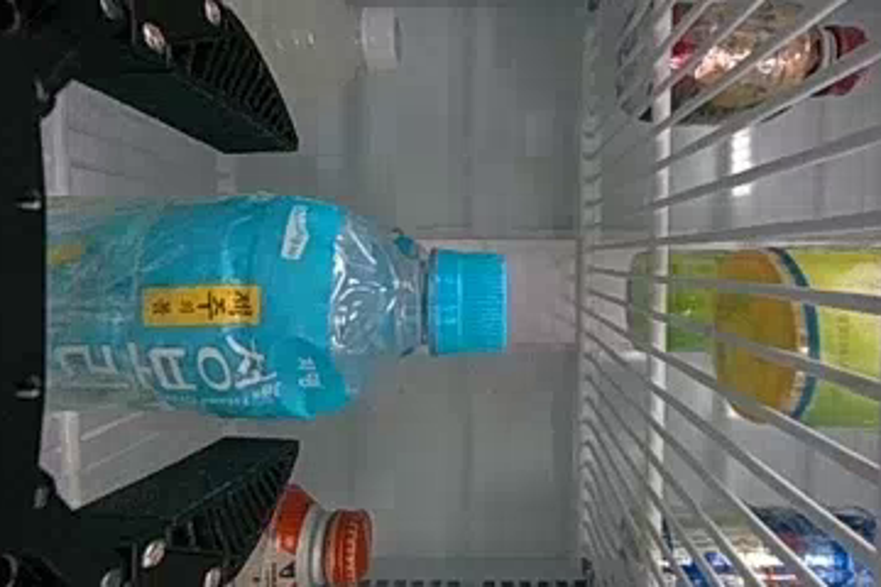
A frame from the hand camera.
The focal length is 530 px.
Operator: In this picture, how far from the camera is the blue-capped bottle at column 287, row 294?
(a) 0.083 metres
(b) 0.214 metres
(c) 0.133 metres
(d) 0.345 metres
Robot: c
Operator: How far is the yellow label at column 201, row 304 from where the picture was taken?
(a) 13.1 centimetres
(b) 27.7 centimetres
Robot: a
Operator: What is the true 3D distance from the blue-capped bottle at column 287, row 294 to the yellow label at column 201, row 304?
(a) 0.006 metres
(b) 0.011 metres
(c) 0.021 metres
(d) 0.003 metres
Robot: c
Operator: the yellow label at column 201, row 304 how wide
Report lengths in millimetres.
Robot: 10 millimetres
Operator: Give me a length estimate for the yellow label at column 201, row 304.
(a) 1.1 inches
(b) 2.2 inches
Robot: a
